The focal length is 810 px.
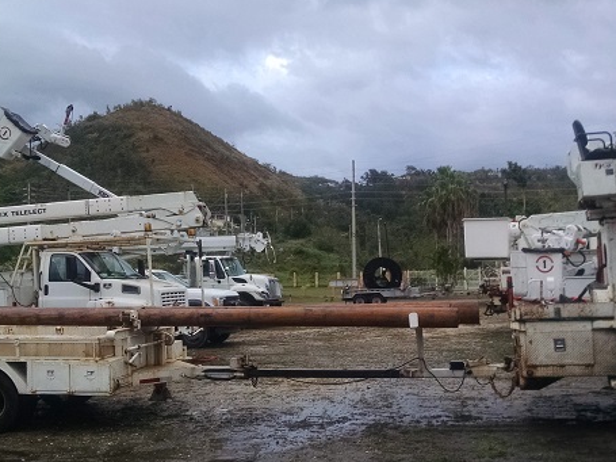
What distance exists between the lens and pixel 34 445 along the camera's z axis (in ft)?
30.8

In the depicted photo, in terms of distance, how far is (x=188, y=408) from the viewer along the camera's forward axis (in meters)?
11.3

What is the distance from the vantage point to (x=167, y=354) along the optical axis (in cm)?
1095

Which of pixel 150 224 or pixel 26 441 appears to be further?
pixel 150 224

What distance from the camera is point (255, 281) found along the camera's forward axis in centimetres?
2360

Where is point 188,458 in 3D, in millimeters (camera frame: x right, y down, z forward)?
(-1251, 2391, 8440)

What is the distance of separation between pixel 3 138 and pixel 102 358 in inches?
408

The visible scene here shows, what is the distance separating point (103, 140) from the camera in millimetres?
79647

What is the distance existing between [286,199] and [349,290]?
1942 inches

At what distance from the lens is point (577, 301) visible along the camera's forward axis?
9503 millimetres

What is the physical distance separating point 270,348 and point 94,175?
5484 cm

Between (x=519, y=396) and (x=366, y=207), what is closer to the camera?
(x=519, y=396)

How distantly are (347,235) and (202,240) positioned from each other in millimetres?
40252

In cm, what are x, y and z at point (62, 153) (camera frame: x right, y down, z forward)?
(-2052, -645, 6833)

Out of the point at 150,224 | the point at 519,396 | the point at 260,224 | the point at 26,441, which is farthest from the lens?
the point at 260,224

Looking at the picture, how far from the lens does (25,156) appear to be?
61.5 ft

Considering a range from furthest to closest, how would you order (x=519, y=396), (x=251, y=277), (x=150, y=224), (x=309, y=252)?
(x=309, y=252) > (x=251, y=277) > (x=150, y=224) > (x=519, y=396)

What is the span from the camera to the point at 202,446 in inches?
354

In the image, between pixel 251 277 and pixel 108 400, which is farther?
pixel 251 277

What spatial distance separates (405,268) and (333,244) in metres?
11.1

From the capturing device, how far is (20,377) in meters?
9.83

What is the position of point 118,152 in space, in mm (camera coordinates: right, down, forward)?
(-17647, -7294, 75858)

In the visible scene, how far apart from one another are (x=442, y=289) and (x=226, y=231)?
12243mm
